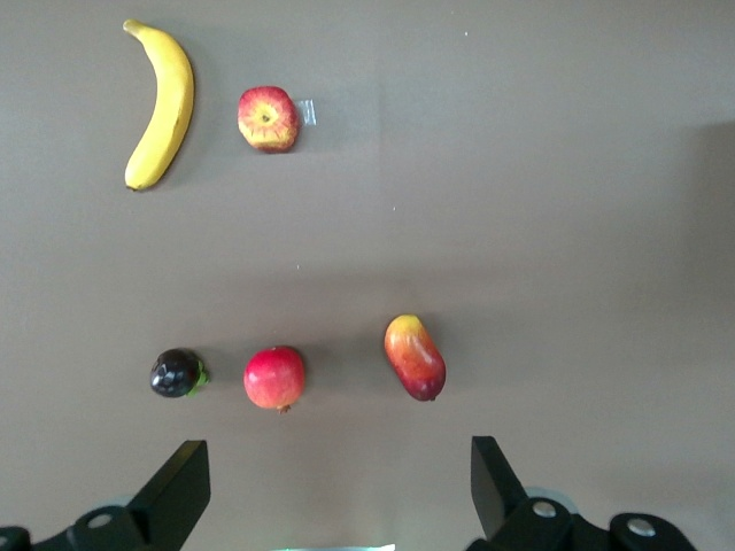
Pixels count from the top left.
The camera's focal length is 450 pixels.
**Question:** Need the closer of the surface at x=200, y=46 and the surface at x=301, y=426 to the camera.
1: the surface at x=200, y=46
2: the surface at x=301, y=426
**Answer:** 1

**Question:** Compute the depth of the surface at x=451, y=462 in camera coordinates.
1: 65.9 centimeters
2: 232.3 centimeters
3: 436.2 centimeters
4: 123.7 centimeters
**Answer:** 1

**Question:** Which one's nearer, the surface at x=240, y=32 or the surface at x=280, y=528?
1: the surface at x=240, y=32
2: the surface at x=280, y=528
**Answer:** 1

